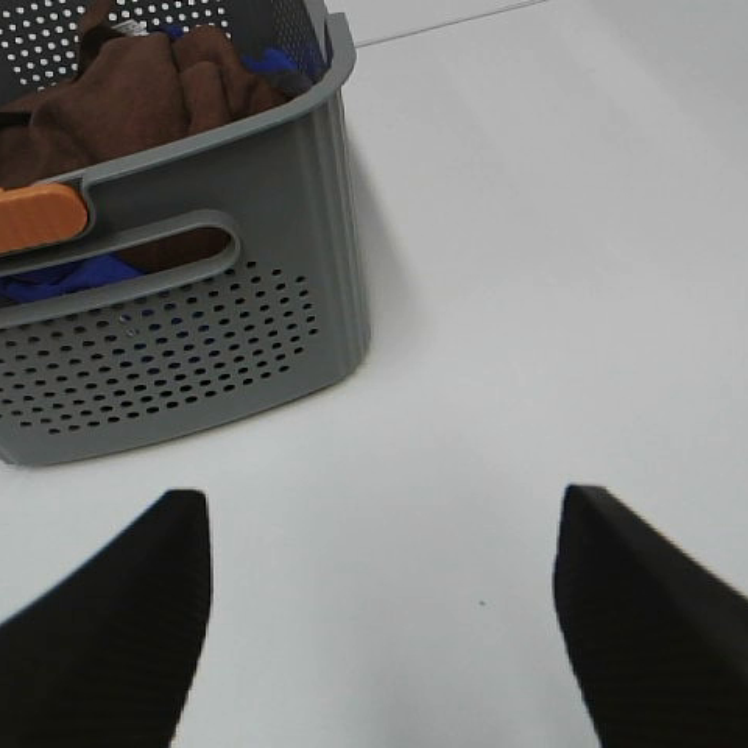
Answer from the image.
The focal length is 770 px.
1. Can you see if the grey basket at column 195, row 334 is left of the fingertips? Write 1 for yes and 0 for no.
1
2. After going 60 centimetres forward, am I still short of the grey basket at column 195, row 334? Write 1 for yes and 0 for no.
0
